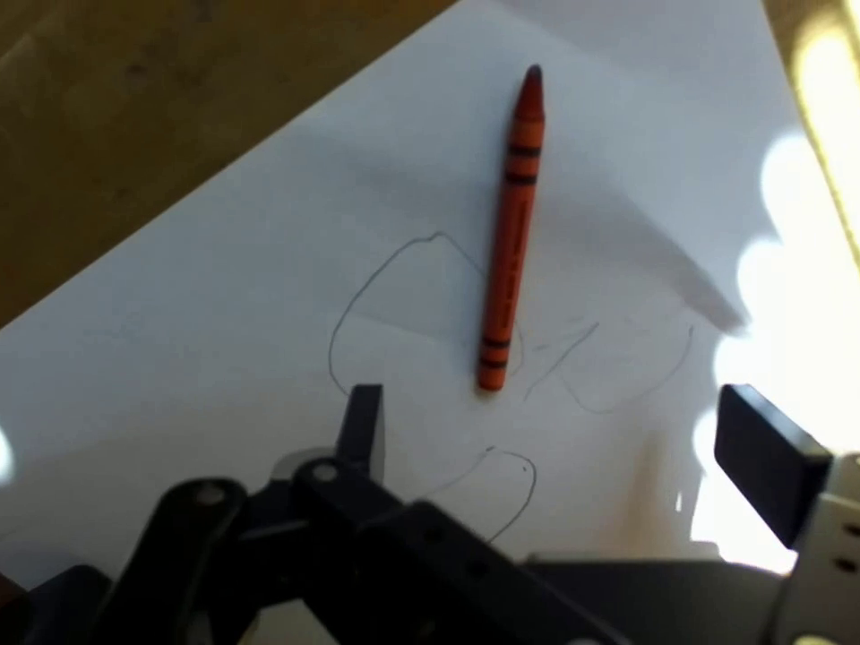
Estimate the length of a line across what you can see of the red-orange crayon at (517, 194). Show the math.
Physical size ≈ 8.7 cm
Edges: (490, 390), (535, 66)
Size in the image = √((535 − 490)² + (390 − 66)²) = 327 px
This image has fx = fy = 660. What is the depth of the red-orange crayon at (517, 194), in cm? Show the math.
Distance from the camera = focal length × physical size / size in the image = 660 × 8.7 / 327 = 17.6 cm
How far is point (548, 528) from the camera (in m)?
0.220
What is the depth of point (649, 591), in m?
0.090
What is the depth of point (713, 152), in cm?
16.2
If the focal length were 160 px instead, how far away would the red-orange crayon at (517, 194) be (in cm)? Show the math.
Distance from the camera = focal length × physical size / size in the image = 160 × 8.7 / 327 = 4.3 cm
